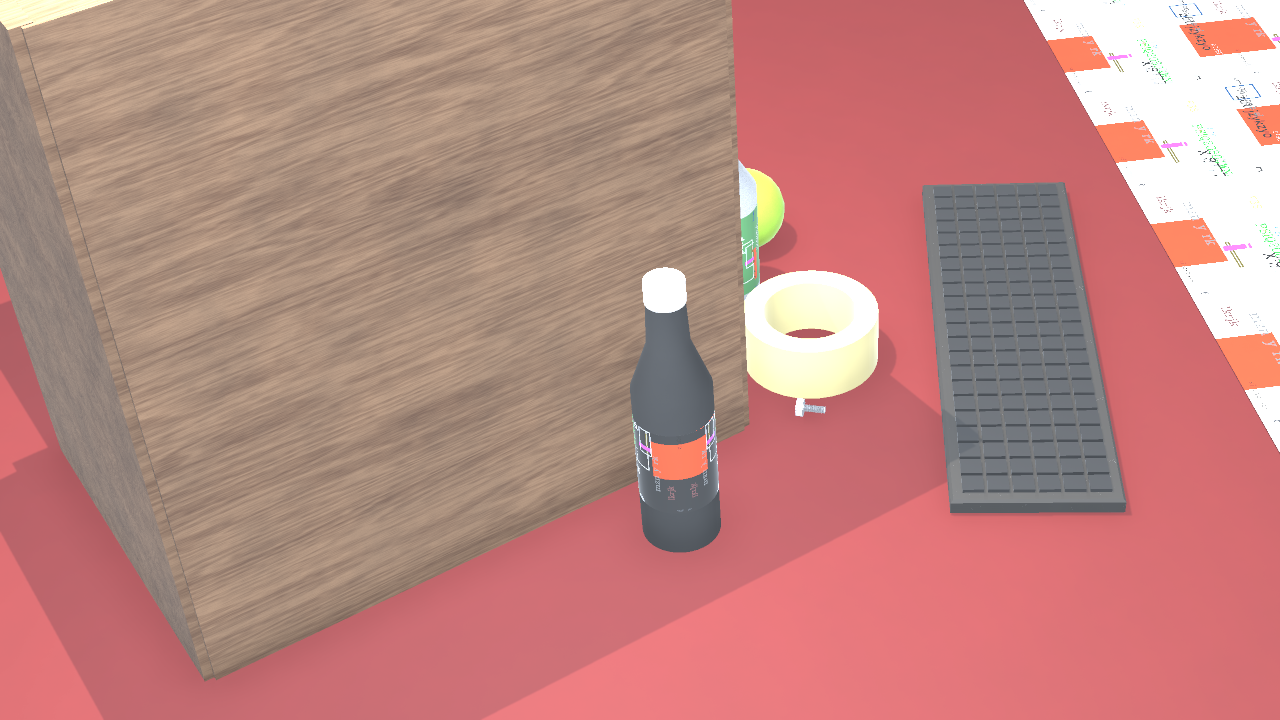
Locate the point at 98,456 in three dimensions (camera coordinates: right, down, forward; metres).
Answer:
(-0.395, 0.070, 1.413)

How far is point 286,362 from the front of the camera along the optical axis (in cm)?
127.4

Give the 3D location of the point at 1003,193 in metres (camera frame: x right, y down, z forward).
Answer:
(0.332, -0.152, 1.770)

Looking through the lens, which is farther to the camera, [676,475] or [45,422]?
[45,422]

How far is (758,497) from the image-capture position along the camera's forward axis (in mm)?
1496

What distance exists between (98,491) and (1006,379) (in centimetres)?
72.1

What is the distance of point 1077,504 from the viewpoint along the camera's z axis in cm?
145.2

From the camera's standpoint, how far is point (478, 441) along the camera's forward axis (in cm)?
140.5

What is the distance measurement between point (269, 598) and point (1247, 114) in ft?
7.908

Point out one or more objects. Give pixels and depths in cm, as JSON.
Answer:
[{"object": "bottle", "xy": [674, 424], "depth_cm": 137.6}, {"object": "bolt", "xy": [808, 408], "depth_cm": 156.3}]

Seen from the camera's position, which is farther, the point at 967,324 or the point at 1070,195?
the point at 1070,195

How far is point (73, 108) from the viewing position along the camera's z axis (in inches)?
43.33

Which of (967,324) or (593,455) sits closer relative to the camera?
(593,455)

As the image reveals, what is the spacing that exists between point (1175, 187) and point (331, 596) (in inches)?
83.27

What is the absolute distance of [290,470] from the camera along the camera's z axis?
1323 mm

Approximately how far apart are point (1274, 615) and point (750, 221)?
0.537 m

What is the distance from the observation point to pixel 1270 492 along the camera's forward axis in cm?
146.2

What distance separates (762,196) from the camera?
1.714 metres
